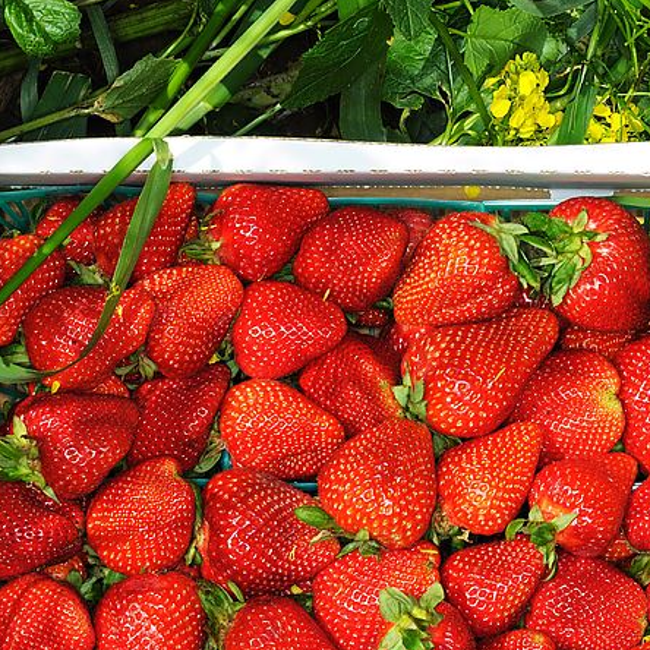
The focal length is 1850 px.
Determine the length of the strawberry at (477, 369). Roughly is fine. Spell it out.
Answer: sixty-one millimetres
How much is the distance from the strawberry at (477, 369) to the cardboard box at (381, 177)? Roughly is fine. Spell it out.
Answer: ninety-five millimetres
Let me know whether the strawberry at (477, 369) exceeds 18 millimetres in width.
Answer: yes
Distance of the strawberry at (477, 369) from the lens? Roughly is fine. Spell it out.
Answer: seven hundred twenty-two millimetres
